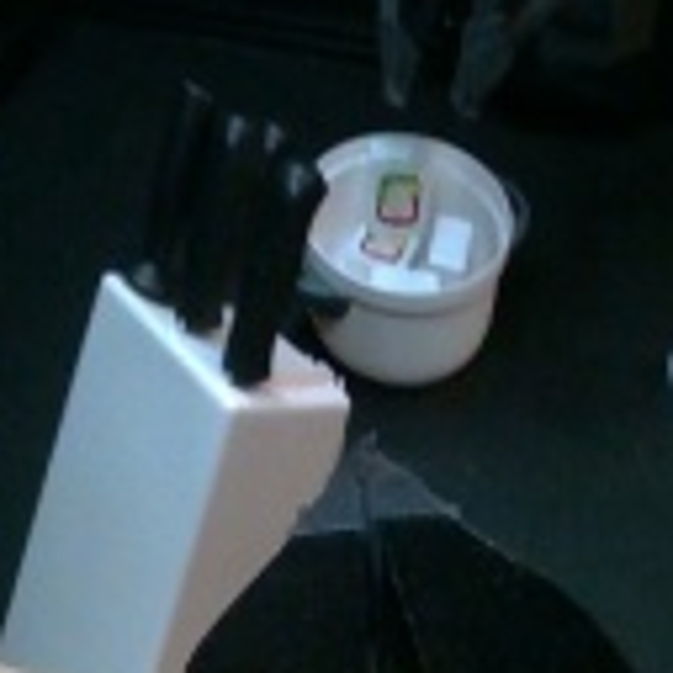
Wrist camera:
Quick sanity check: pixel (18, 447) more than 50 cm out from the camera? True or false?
False
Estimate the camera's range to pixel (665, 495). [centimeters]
39.4 cm
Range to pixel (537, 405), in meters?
0.430 m
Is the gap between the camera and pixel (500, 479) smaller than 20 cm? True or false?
False
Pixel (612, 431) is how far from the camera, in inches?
16.5 in
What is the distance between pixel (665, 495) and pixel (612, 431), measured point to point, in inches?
1.5 in
